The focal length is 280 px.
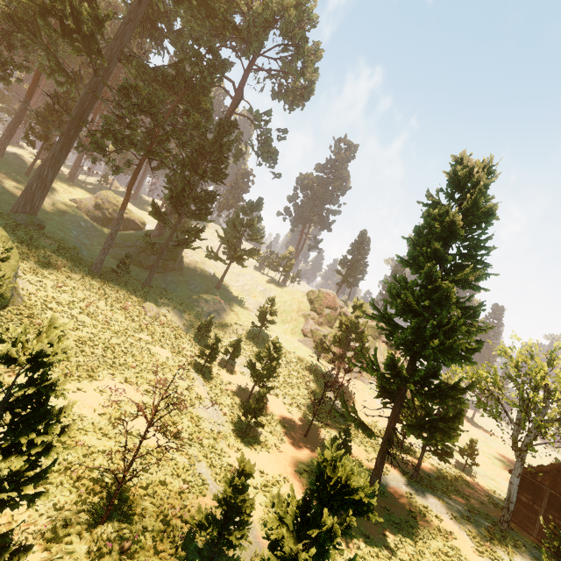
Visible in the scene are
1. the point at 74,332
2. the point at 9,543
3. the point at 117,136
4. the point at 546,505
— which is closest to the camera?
the point at 9,543

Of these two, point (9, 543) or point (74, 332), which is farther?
point (74, 332)

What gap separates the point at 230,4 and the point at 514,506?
188 feet

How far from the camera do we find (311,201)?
249 ft

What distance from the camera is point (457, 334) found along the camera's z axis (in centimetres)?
1533

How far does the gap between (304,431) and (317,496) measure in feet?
68.5

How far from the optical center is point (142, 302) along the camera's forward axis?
30.7 m

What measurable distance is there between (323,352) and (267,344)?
23.4 meters

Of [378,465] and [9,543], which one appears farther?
[378,465]

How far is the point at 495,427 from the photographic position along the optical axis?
227 ft

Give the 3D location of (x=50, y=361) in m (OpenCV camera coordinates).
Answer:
(-4.62, 1.63, 5.63)

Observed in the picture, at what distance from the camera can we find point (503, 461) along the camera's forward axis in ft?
127

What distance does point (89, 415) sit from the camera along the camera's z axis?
13.9 metres

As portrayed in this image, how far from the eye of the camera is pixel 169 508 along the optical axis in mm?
10922

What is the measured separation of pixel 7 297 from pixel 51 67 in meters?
34.8

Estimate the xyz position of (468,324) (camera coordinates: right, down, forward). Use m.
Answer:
(11.13, 2.62, 16.61)

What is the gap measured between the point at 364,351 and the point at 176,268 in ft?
99.9

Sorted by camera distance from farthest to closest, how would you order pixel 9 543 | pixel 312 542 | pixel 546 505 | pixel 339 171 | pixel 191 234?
pixel 339 171 > pixel 191 234 > pixel 546 505 > pixel 9 543 > pixel 312 542

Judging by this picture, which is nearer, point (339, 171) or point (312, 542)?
point (312, 542)

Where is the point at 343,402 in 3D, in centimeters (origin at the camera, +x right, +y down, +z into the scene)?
(426, 832, 1908)

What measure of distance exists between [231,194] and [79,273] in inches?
1760

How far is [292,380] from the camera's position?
1273 inches

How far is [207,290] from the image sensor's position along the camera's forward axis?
4372 centimetres
